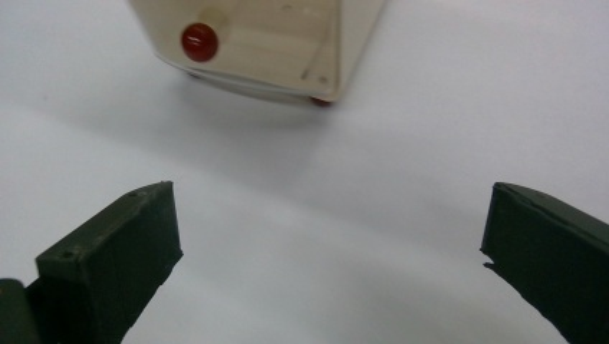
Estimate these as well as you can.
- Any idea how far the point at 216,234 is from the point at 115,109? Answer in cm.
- 12.4 cm
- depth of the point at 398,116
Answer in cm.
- 18.3 cm
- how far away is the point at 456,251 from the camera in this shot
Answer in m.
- 0.139 m
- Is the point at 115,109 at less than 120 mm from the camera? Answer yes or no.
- no
